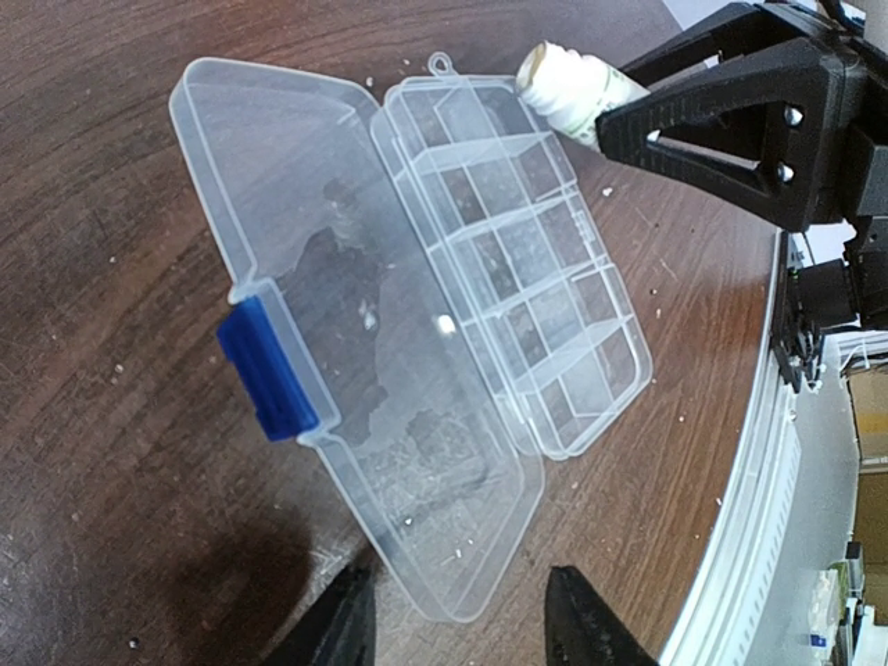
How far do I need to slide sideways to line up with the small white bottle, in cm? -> 3.3 to the right
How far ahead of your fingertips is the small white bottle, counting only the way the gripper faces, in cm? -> 8.7
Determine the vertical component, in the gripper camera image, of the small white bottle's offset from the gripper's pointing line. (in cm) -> 10.8 up
